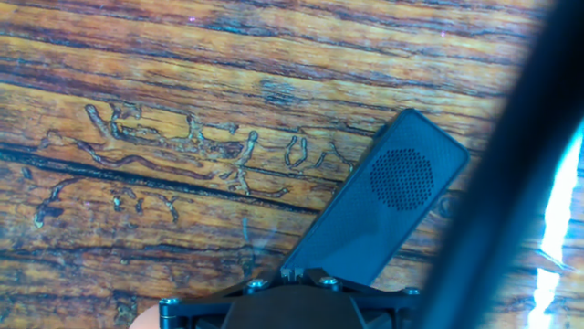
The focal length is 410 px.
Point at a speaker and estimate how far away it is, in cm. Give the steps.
Location: (414, 159)
Edges: (344, 184), (408, 235)
Span in pixels = √((408 − 344)² + (235 − 184)²) = 82 px
Physical span ≈ 5.8 cm
Distance from the camera = focal length × physical span ÷ span in pixels = 410 × 5.8 ÷ 82 = 29.0 cm
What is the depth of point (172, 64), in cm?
32.4
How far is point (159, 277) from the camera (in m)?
0.343
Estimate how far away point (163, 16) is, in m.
0.319
